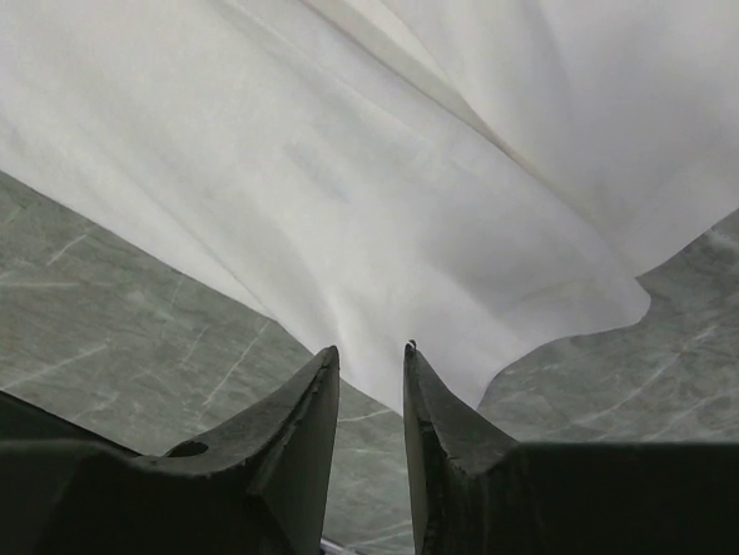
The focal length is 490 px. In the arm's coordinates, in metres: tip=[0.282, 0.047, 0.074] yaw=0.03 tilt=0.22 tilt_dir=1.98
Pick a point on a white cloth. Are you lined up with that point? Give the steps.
White cloth: pixel (456, 176)
Going straight down, the gripper lands at: (388, 246)
Offset right in the image ≈ 0.024 m
Offset up in the image ≈ 0.031 m
Image right, in the arm's axes = (cos(yaw), sin(yaw)) = (cos(0.03), sin(0.03)) = (1.000, 0.030)
Image up, in the arm's axes = (-sin(yaw), cos(yaw)) = (-0.030, 1.000)
Move = offset right * image right + offset up * image up = 0.024 * (1.000, 0.030) + 0.031 * (-0.030, 1.000) = (0.023, 0.032) m
Target = tip + move = (0.282, 0.047) + (0.023, 0.032) = (0.305, 0.079) m
Length of the move = sqrt(0.023^2 + 0.032^2) = 0.039 m
Lined up (within 0.02 m)? 0.039 >= 0.02, so no
